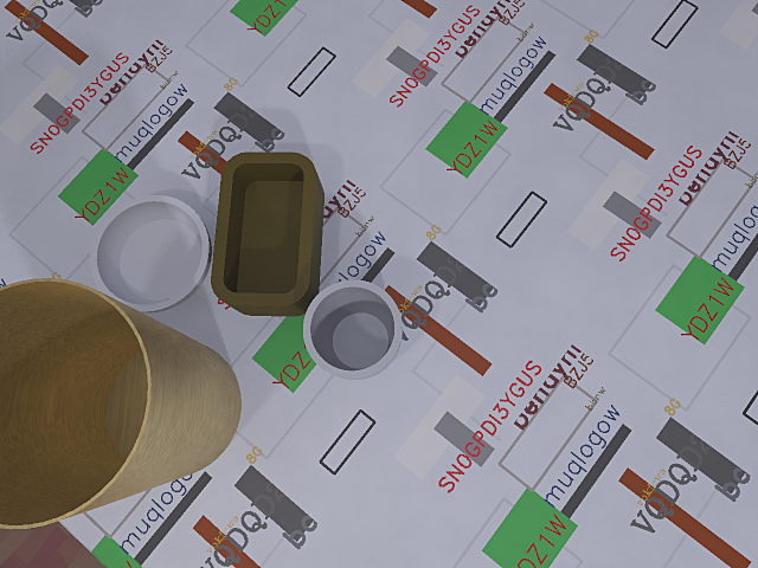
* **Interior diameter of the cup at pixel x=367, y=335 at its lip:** 43 millimeters
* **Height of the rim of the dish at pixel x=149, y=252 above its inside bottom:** 16 millimeters
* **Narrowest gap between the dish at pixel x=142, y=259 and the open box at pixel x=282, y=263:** 8 millimeters
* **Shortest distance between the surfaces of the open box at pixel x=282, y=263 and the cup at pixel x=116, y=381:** 25 millimeters
